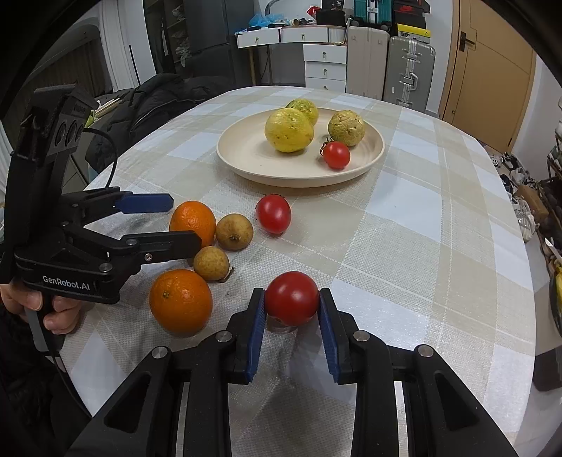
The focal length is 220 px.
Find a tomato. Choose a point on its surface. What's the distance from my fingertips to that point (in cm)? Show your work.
Where the fingertips would meet: at (292, 303), depth ~ 12.9 cm
Tomato: at (291, 297), depth ~ 10.5 cm
Forward = object depth - fingertip depth = 10.5 - 12.9 = -2.4 cm
Right of the fingertips ~ -0.1 cm
Down from the fingertips ~ -1.0 cm
Straight-line distance = sqrt(forward**2 + right**2 + down**2) = sqrt((-2.4)**2 + (-0.1)**2 + (-1.0)**2) = 2.6 cm
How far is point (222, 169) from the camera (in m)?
0.236
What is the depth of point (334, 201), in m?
0.193
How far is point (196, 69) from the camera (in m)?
1.531
